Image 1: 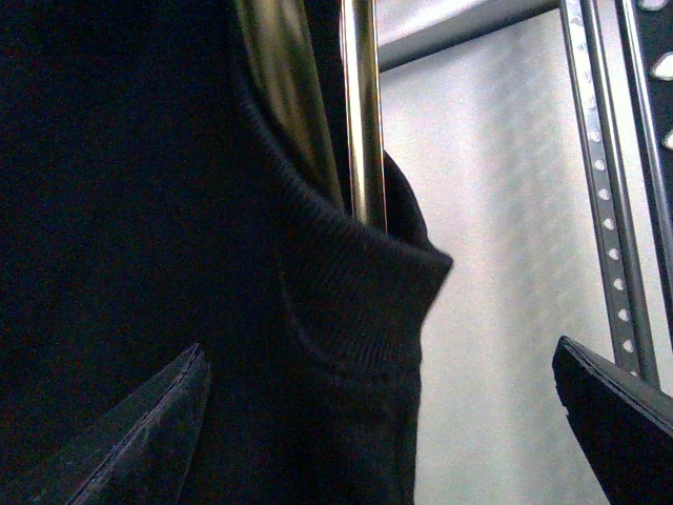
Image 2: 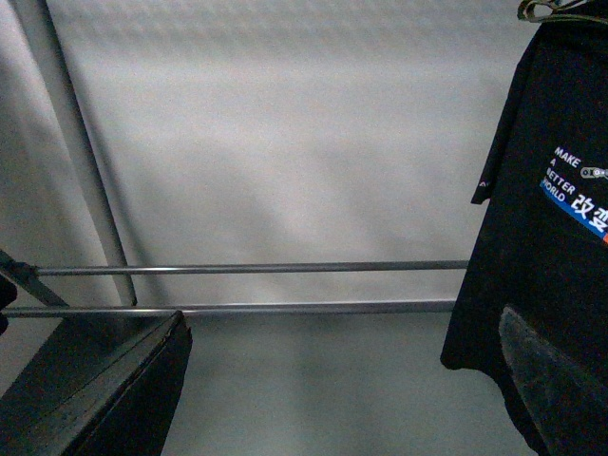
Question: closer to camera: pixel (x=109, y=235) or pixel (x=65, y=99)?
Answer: pixel (x=65, y=99)

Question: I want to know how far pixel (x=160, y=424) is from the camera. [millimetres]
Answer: 87 mm

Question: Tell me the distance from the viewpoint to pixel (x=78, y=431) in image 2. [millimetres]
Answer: 62 mm

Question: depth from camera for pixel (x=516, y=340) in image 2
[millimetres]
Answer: 91 mm

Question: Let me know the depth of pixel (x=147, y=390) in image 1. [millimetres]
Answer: 78 mm

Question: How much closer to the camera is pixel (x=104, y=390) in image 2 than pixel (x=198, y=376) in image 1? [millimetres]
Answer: 21 mm

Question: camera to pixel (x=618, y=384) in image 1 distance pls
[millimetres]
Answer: 80 mm

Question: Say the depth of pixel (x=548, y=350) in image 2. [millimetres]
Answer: 80 mm

